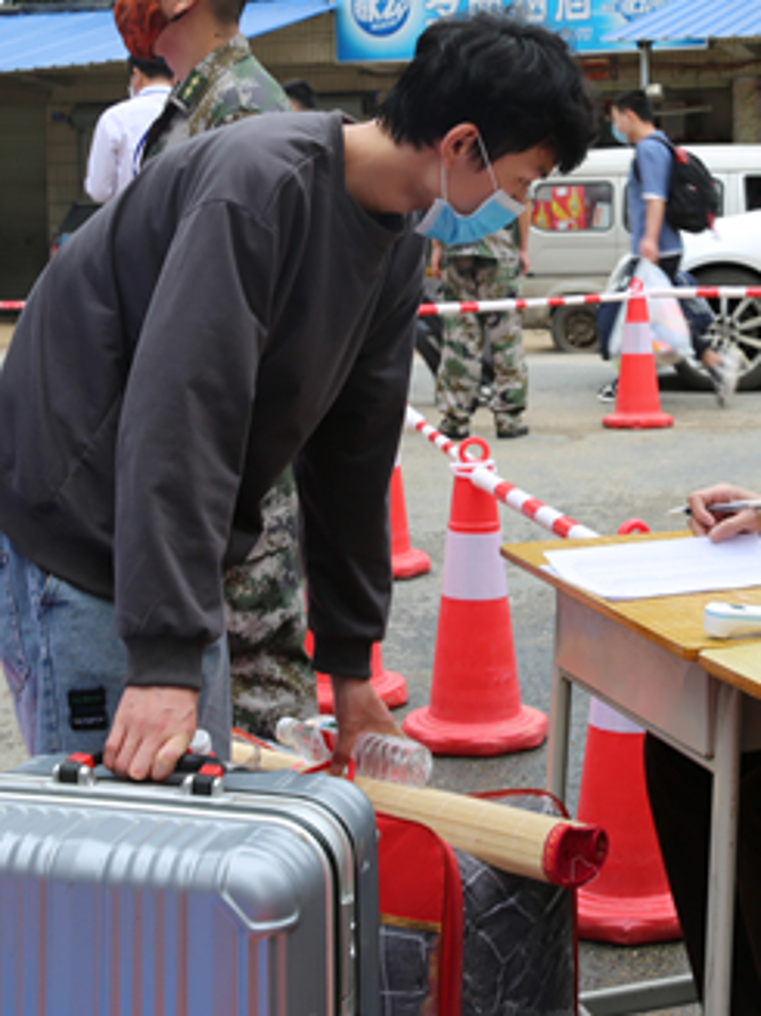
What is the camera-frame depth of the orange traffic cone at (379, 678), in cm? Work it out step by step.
Edges: (315, 680), (405, 681)
Actual size across the view ≈ 25.1 cm
Size in pixels = √((405 − 315)² + (681 − 680)²) = 90 px
Focal length ≈ 1660 px
Distance from the camera = focal length × actual size / size in pixels = 1660 × 25.1 / 90 = 463.0 cm
